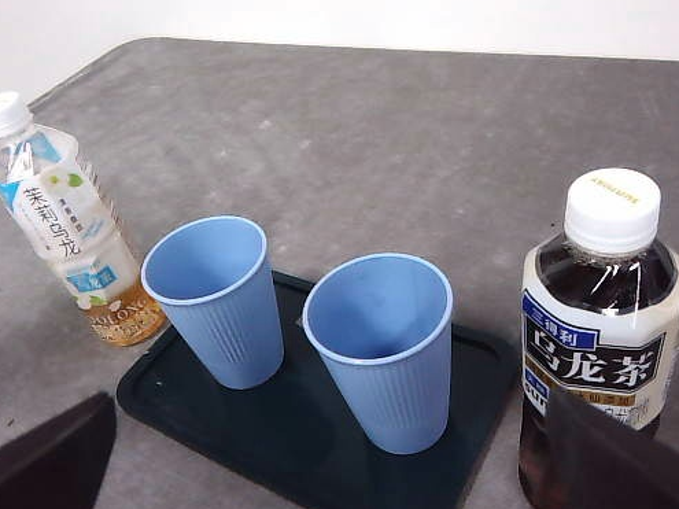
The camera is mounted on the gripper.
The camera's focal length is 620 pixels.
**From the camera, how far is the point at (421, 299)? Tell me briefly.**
Its depth is about 14.4 inches.

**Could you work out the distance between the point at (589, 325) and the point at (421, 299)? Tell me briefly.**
Close to 5.8 inches.

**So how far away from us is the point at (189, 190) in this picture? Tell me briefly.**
Maybe 26.0 inches.

